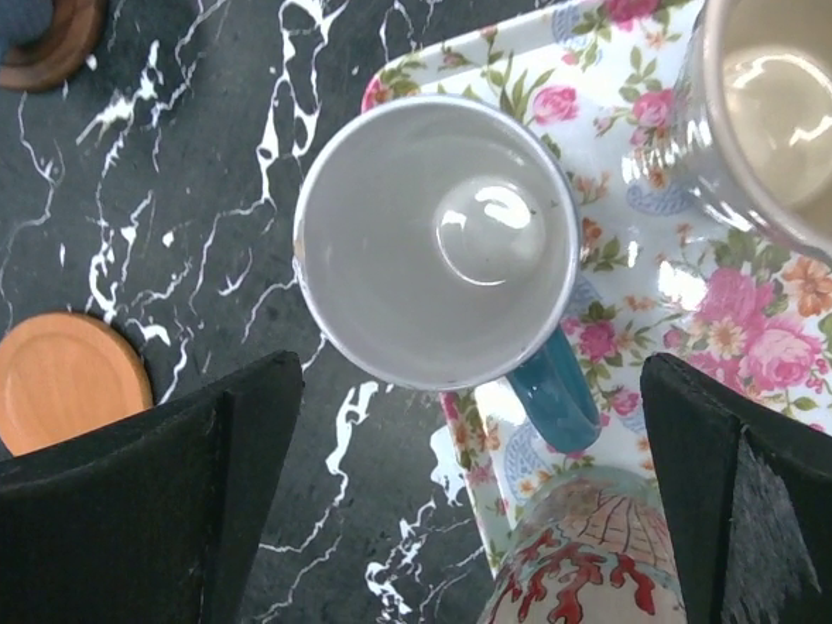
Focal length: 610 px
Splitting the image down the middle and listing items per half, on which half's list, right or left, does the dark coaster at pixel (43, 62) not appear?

right

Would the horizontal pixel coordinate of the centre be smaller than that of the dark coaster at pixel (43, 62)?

no

